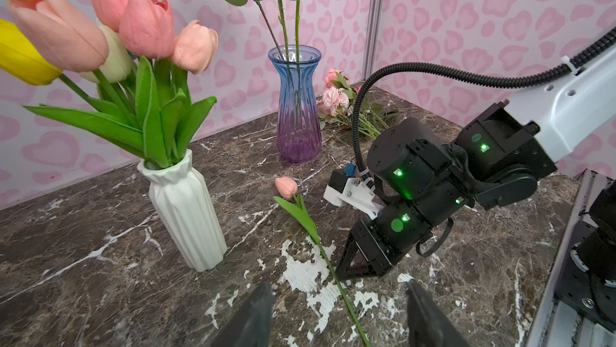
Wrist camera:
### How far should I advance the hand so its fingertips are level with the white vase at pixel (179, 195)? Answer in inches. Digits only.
6.6

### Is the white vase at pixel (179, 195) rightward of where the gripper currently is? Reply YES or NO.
NO

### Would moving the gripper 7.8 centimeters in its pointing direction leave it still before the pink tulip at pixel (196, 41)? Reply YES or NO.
YES

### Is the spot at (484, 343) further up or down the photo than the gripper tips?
down

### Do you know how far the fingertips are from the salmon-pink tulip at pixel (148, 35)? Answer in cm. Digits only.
21.3

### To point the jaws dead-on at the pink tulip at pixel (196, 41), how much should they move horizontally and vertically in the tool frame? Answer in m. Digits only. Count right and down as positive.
(-0.122, -0.077)

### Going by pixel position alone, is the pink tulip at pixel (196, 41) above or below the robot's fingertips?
above

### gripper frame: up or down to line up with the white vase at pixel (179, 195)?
down

